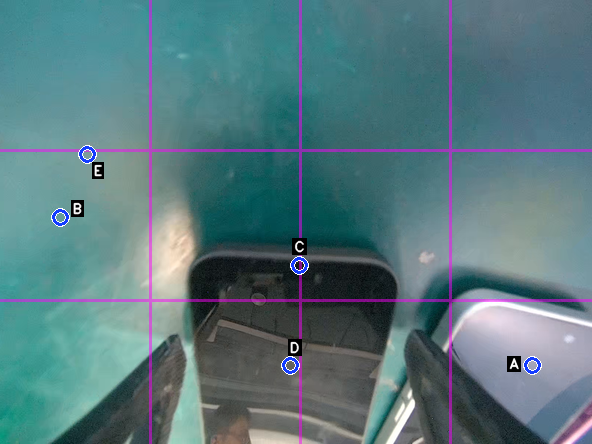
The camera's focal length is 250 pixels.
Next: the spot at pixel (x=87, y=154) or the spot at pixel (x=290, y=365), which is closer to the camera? The spot at pixel (x=87, y=154).
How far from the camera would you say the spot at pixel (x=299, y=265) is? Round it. About 8 cm.
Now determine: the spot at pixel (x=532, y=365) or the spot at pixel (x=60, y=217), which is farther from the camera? The spot at pixel (x=532, y=365).
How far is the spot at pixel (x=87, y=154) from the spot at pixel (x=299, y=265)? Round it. About 8 cm.
